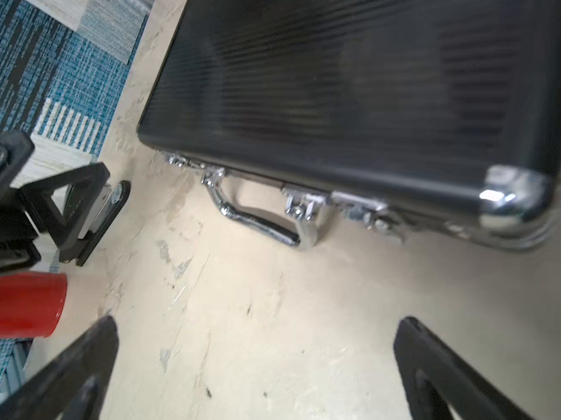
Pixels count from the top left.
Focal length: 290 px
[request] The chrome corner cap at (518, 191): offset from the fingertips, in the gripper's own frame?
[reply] 7.5cm right; 4.7cm up; 1.0cm forward
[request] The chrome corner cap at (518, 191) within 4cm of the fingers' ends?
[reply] No
